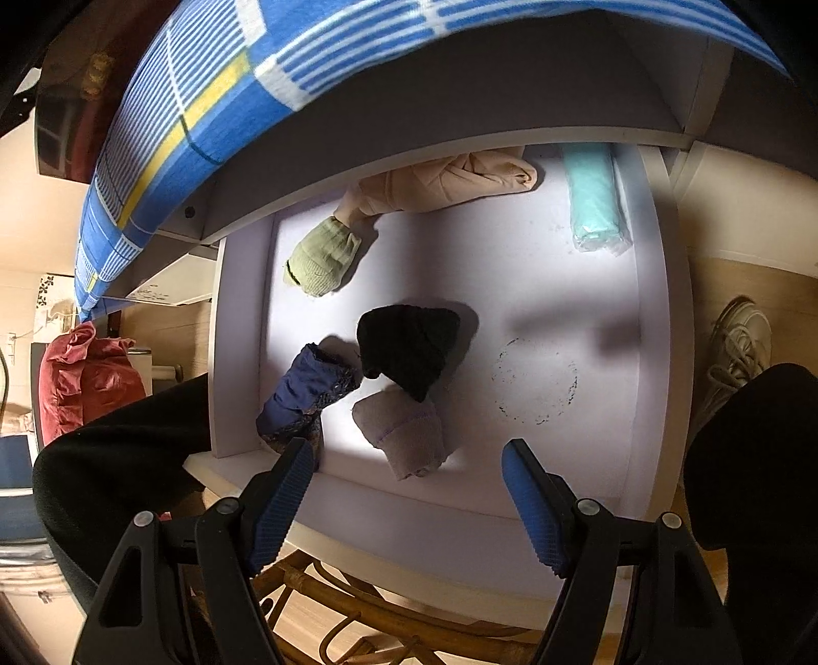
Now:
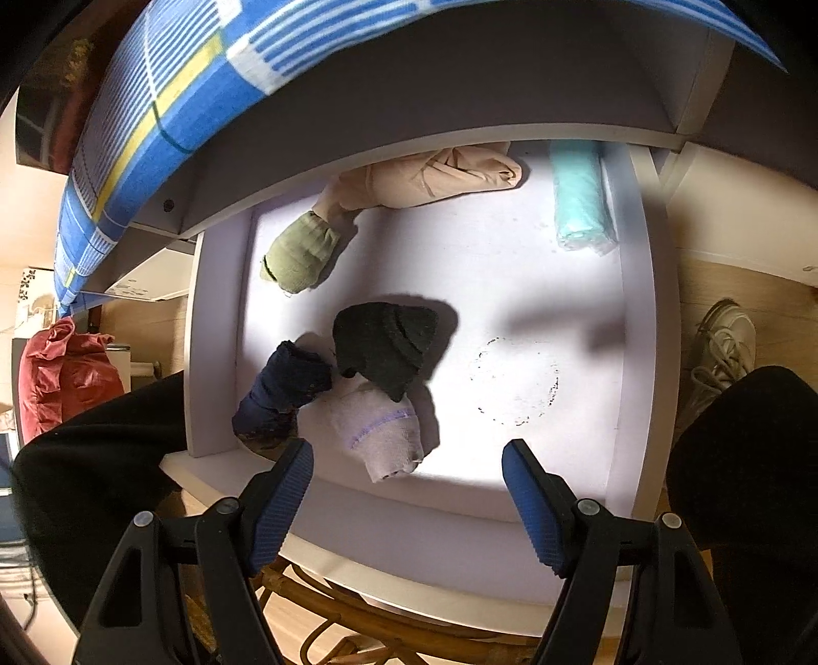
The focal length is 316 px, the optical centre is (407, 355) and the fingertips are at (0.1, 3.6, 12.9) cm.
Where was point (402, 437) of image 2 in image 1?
[424, 437]
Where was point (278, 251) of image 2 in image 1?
[301, 256]
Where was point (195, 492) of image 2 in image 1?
[218, 491]
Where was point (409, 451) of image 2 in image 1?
[431, 451]
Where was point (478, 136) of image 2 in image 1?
[491, 141]
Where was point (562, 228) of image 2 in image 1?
[577, 230]
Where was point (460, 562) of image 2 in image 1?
[480, 559]
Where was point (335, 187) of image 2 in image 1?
[355, 193]
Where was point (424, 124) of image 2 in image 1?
[439, 131]
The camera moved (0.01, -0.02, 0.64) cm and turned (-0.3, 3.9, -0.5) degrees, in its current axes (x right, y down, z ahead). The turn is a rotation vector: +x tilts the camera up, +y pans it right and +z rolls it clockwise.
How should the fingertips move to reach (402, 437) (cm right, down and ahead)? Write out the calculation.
Match in image 1: (424, 437)
Lens distortion: small
Corrected for the turn = (424, 437) rotated by (0.3, -3.9, 0.5) degrees = (402, 435)
Parallax in y = 435 − 437 = -2 px, too small to triangulate
Estimated depth ≈ 23.6 cm
Right of the camera ≈ -0.3 cm
Down from the camera ≈ 6.3 cm
Offset = (right, down, depth) − fingertips = (-0.3, 6.3, 23.6) − (0.1, 3.6, 12.9) = (-0.4, 2.7, 10.7) cm
If I closed now, would that point be between the fingertips? no
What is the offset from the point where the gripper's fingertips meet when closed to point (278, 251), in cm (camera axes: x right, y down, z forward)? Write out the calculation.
Match in image 1: (301, 256)
Lens distortion: too large to triangulate
Estimated depth ≈ 27.8 cm
Right of the camera ≈ -12.5 cm
Down from the camera ≈ -10.1 cm
Offset = (right, down, depth) − fingertips = (-12.5, -10.1, 27.8) − (0.1, 3.6, 12.9) = (-12.6, -13.7, 14.9) cm
If I closed now, would that point be between the fingertips? no
